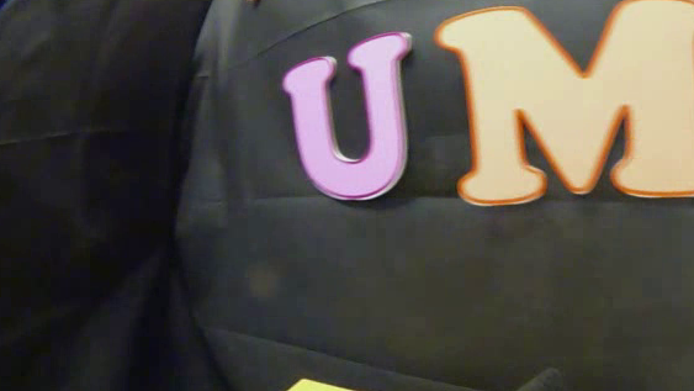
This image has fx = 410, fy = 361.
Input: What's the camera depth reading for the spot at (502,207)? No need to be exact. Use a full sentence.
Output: Seen from the camera, the spot at (502,207) lies at a depth of 20 in.
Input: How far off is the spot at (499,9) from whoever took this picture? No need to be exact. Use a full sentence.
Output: The spot at (499,9) appears at a camera distance of 20 in.
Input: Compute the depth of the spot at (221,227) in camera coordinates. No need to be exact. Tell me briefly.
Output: The depth of the spot at (221,227) is 36 in.
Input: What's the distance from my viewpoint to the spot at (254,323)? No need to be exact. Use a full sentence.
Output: The picture puts the spot at (254,323) at a depth of 35 in.
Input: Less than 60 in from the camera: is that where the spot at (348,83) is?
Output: Yes.
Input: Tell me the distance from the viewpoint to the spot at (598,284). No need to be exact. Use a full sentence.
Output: The spot at (598,284) appears at a camera distance of 17 in.
